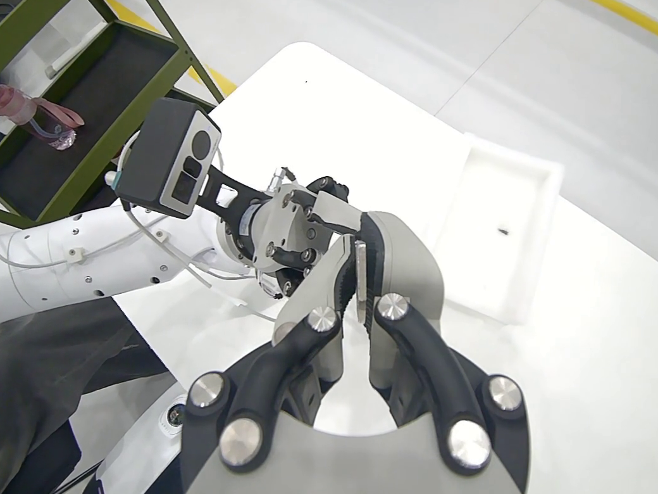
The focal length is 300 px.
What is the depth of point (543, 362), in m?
0.405
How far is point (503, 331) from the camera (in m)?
0.423
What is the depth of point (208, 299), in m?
0.474
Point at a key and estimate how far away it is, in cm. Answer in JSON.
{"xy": [359, 278], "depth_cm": 11.6}
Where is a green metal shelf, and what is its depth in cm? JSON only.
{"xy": [101, 40], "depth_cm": 90.5}
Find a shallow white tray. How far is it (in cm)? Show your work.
Pixel: (509, 218)
Edge pixels: (467, 308), (515, 152)
Size in pixels = sqrt((515 - 467)^2 + (308 - 152)^2) = 163 px
True size ≈ 24.9 cm
Depth = focal length * true size / size in pixels = 300 * 24.9 / 163 = 45.8 cm
